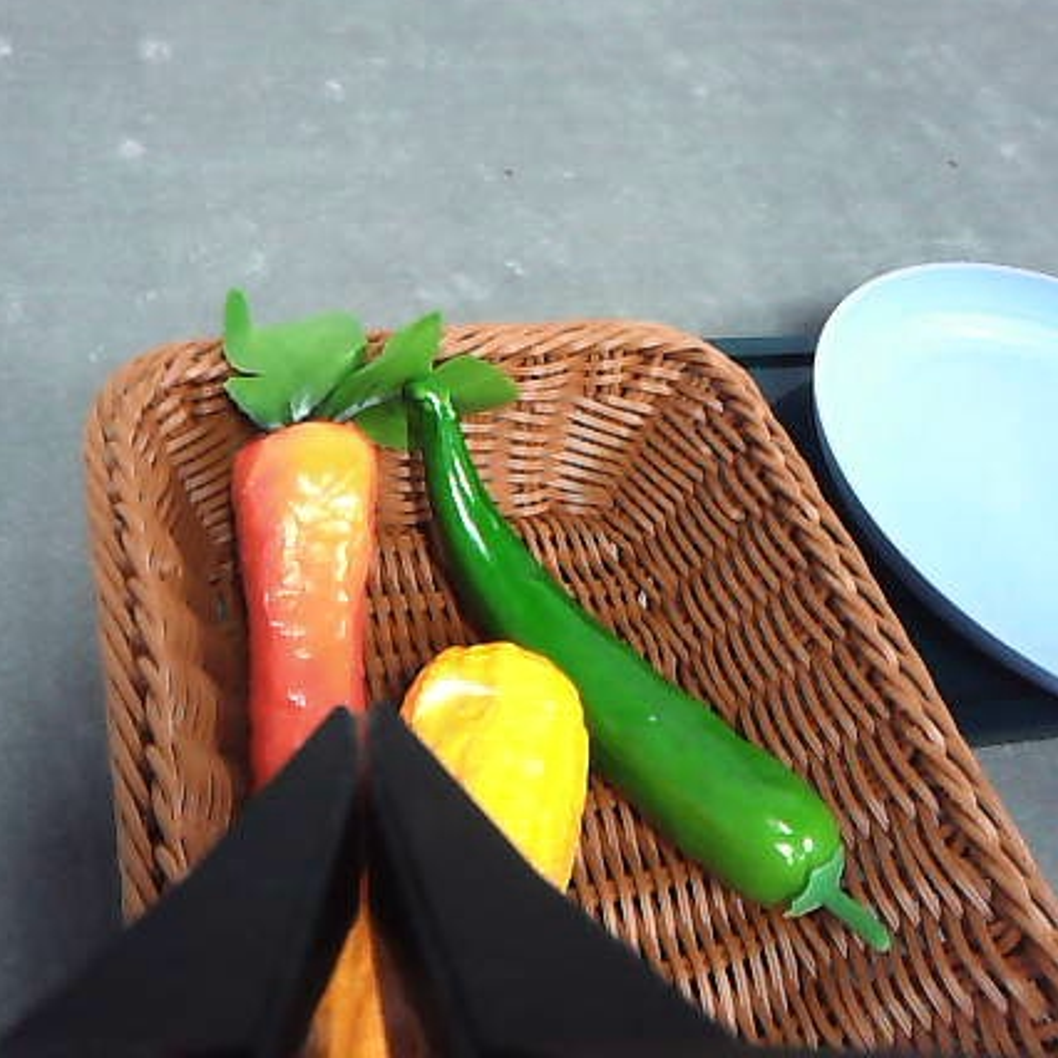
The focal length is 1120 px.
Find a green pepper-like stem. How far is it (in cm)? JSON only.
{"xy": [823, 895], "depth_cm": 27.0}
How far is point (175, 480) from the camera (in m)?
0.313
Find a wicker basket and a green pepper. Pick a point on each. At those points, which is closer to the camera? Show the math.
Wicker basket: pixel (639, 463), depth ≈ 36.2 cm
Green pepper: pixel (718, 795), depth ≈ 28.0 cm
Comparison: 28.0 < 36.2
Closer to the camera: green pepper
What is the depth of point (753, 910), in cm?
29.5
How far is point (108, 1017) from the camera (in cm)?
6.9
